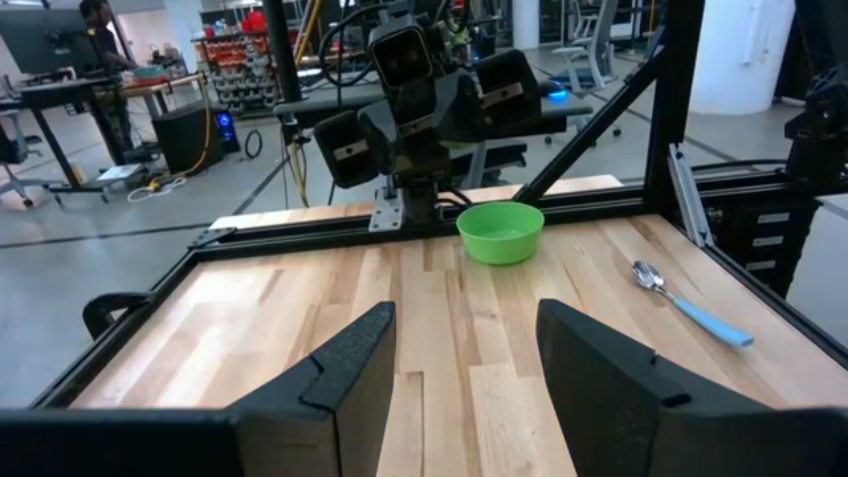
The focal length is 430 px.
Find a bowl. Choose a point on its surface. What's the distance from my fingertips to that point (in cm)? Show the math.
Where the fingertips would meet: at (467, 317), depth ~ 11.0 cm
Bowl: at (498, 225), depth ~ 63.8 cm
Forward = object depth - fingertip depth = 63.8 - 11.0 = 52.8 cm
Right of the fingertips ~ 9.5 cm
Down from the fingertips ~ -4.4 cm
Straight-line distance = sqrt(forward**2 + right**2 + down**2) = sqrt(52.8**2 + 9.5**2 + (-4.4)**2) = 53.8 cm
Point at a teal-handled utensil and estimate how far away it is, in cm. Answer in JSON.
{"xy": [732, 335], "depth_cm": 39.4}
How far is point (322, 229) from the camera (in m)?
0.713
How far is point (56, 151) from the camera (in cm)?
400.7
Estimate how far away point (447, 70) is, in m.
0.409
